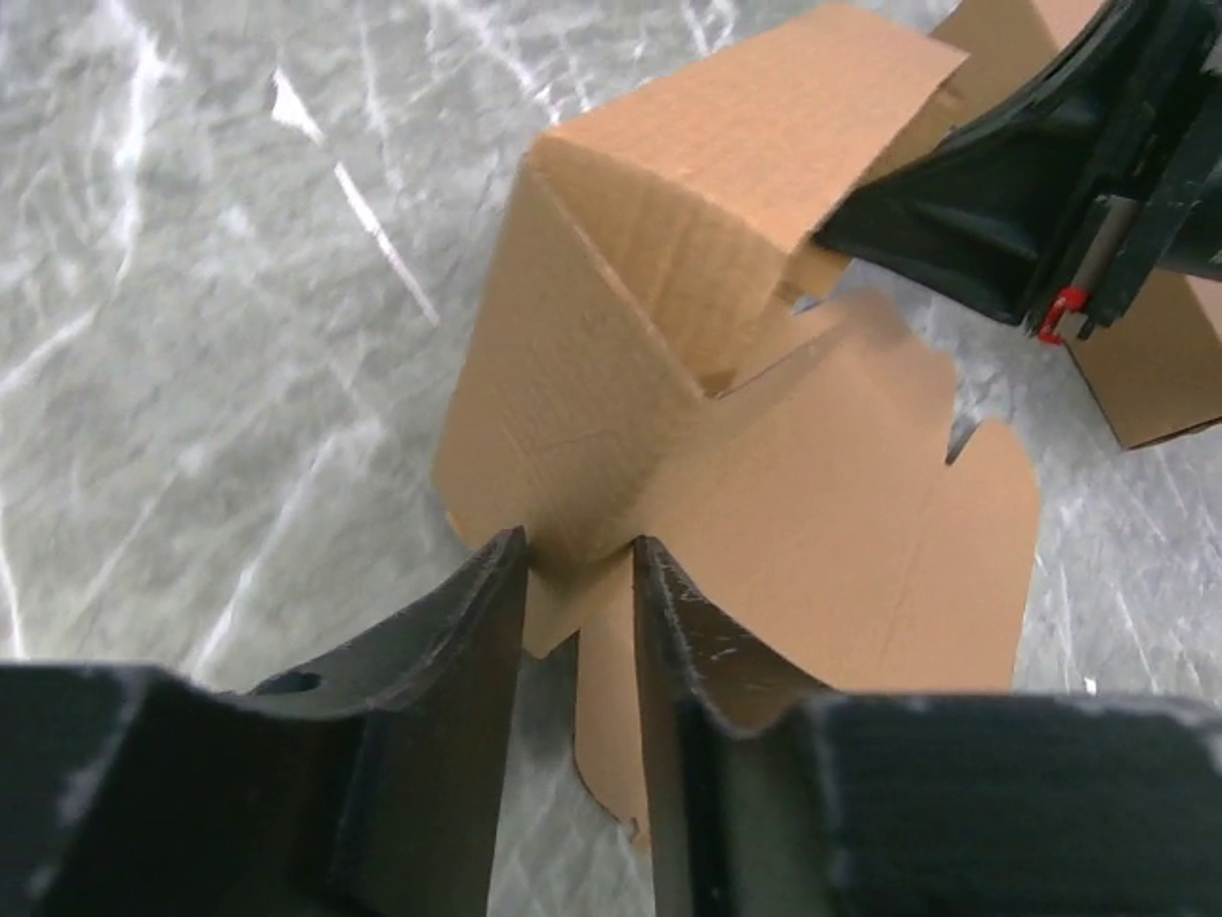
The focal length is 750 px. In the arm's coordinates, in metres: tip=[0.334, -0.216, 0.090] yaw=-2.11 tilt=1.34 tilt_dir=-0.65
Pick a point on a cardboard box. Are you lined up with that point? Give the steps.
Cardboard box: at (646, 390)
Where the gripper would land if lowered vertically: (578, 552)
Gap right in the picture ≈ -0.005 m (measured in the arm's xy plane; from this camera angle, the point appears right of the landing spot)
Gap up in the picture ≈ 0.014 m
Picture right, in the arm's axes = (cos(yaw), sin(yaw)) = (cos(-2.11), sin(-2.11)) = (-0.513, -0.858)
Picture up, in the arm's axes = (-sin(yaw), cos(yaw)) = (0.858, -0.513)
Move = gap right × picture right + gap up × picture up = -0.005 × (-0.513, -0.858) + 0.014 × (0.858, -0.513) = (0.015, -0.003) m
New position = tip + move = (0.334, -0.216) + (0.015, -0.003) = (0.349, -0.219) m
Length of the move = √(0.015² + (-0.003)²) = 0.015 m
Lined up (within 0.02 m)? 0.015 < 0.02, so yes
